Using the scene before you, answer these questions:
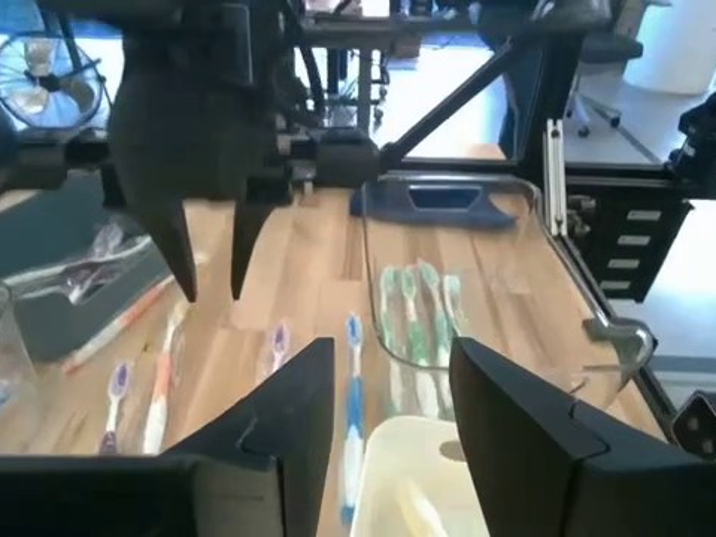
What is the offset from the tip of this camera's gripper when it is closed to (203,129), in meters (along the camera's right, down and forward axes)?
(-0.069, -0.074, 0.077)

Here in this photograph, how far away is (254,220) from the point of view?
0.26m

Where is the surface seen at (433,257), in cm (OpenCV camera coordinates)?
(8.5, -1.3, 55.0)

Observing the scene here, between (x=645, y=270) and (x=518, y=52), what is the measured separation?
39.3 centimetres

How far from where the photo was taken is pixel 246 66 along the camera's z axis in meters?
0.21

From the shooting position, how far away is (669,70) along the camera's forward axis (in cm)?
377.1

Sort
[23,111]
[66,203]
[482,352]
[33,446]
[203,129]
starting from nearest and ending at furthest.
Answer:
[482,352] < [203,129] < [33,446] < [66,203] < [23,111]

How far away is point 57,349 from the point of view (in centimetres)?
39.4

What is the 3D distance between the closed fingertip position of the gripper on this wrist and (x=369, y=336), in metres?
0.33

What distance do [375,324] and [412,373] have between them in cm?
7.0

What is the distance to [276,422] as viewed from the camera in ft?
0.21

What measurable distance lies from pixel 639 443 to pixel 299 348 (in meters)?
0.38

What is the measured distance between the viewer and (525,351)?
429mm

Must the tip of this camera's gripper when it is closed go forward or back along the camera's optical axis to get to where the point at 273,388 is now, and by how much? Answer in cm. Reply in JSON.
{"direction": "back", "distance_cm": 3.3}

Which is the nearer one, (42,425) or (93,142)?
(93,142)

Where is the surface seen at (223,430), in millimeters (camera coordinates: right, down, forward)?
(-18, 21, 63)

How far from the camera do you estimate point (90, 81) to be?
10.095ft

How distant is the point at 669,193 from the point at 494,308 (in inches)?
15.19

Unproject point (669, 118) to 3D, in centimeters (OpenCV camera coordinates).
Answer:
(223.7, -107.7, 345.8)

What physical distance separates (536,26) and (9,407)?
0.64 meters

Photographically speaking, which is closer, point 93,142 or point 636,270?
point 93,142

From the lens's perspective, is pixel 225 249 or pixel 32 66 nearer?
pixel 225 249

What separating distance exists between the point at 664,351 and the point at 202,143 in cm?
186.4

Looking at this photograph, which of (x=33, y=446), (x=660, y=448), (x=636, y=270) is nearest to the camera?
(x=660, y=448)

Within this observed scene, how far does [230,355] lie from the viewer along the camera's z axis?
0.42 meters

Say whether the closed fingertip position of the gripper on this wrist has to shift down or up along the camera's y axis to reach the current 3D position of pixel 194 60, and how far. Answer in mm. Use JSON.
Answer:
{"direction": "up", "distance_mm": 107}

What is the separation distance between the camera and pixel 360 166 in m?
0.25
